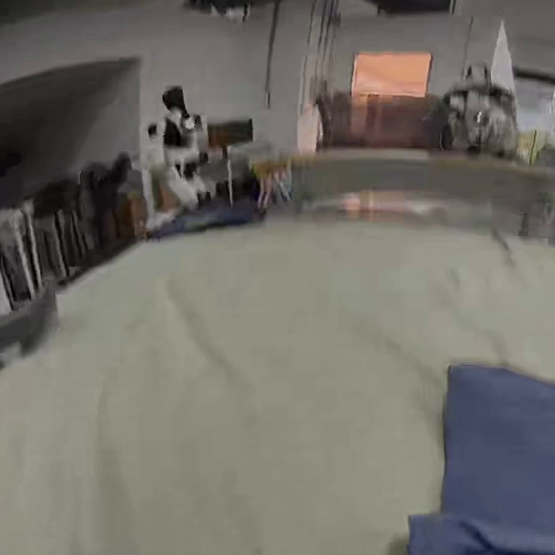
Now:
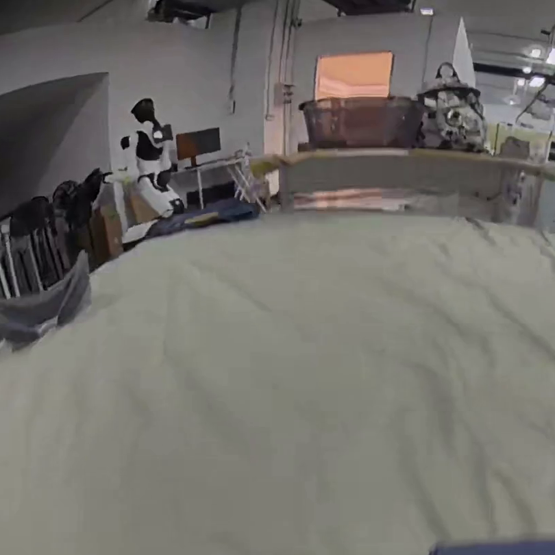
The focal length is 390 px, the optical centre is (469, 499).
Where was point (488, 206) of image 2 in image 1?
[520, 217]
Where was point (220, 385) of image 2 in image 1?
[142, 495]
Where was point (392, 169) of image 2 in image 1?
[412, 174]
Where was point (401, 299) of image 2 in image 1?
[391, 355]
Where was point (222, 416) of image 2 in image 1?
[138, 551]
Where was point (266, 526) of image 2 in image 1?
out of view
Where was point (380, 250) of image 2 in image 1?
[381, 275]
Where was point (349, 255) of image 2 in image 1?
[342, 282]
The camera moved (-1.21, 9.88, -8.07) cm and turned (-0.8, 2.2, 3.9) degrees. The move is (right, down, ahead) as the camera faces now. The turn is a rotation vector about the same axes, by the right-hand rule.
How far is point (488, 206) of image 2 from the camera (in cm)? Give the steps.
Match in image 1: (520, 217)
Lens distortion: too large to triangulate
Depth: about 119.8 cm
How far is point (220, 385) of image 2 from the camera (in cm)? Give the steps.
Match in image 1: (142, 495)
Lens distortion: too large to triangulate
Depth: about 25.8 cm
